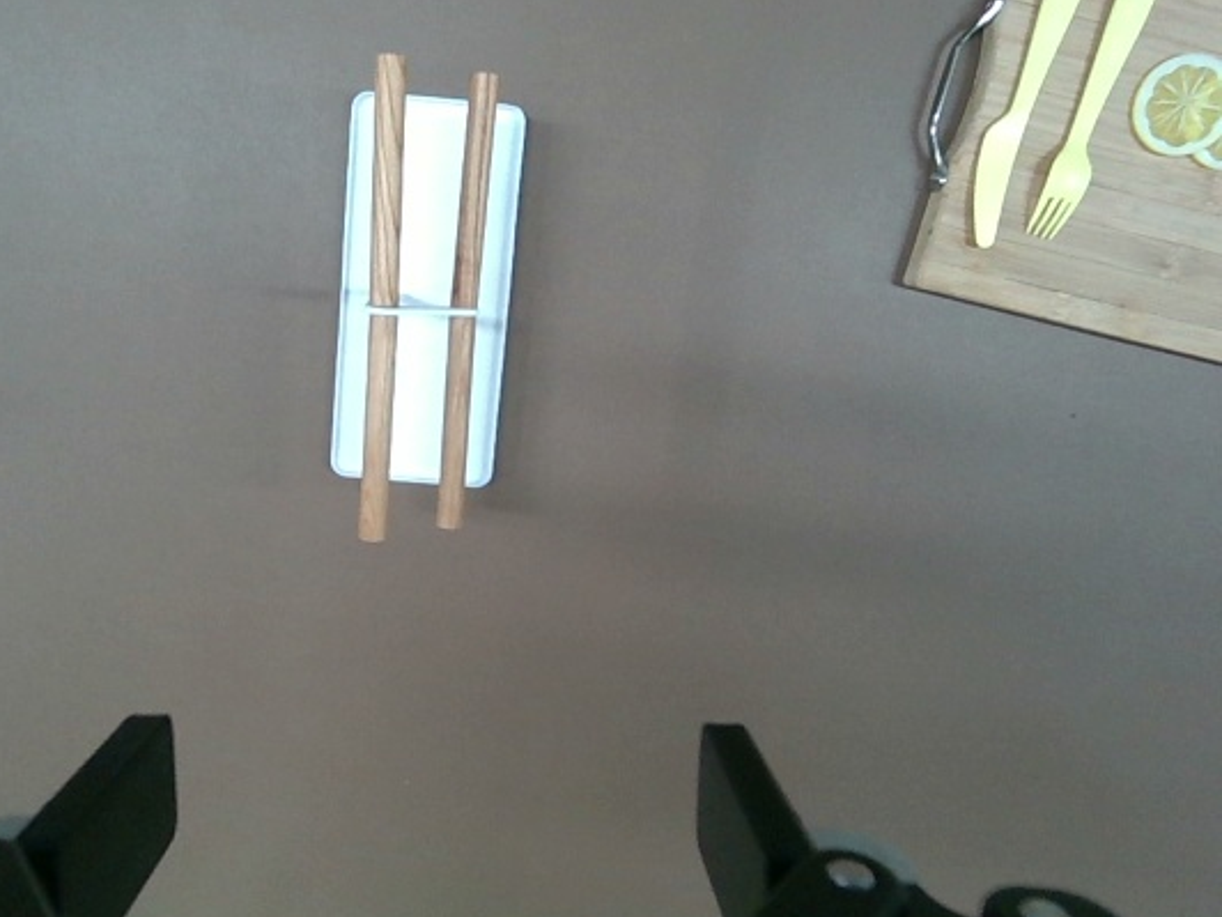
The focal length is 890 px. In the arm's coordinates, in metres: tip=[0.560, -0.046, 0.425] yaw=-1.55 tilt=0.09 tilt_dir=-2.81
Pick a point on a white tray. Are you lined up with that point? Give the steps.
White tray: at (432, 118)
Going straight down, the gripper lands at: (458, 446)
Offset right in the image ≈ -0.010 m
Offset up in the image ≈ 0.186 m
Image right, in the arm's axes = (cos(yaw), sin(yaw)) = (cos(-1.55), sin(-1.55)) = (0.021, -1.000)
Image up, in the arm's axes = (-sin(yaw), cos(yaw)) = (1.000, 0.021)
Move = offset right * image right + offset up * image up = -0.010 * (0.021, -1.000) + 0.186 * (1.000, 0.021) = (0.186, 0.014) m
Goal = tip + move = (0.560, -0.046) + (0.186, 0.014) = (0.746, -0.032) m
Length of the move = sqrt(0.186^2 + 0.014^2) = 0.187 m
Lined up (within 0.02 m)? 0.187 >= 0.02, so no
